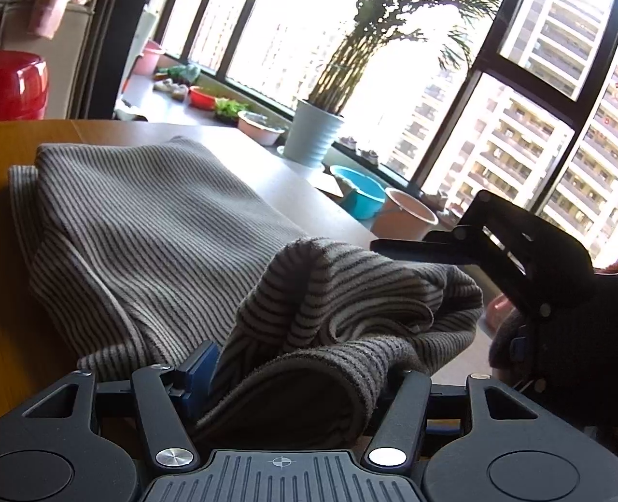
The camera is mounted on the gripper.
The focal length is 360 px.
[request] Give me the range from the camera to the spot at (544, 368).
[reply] 14.7 centimetres
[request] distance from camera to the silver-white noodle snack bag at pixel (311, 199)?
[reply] not found
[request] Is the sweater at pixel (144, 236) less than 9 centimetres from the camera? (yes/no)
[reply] no
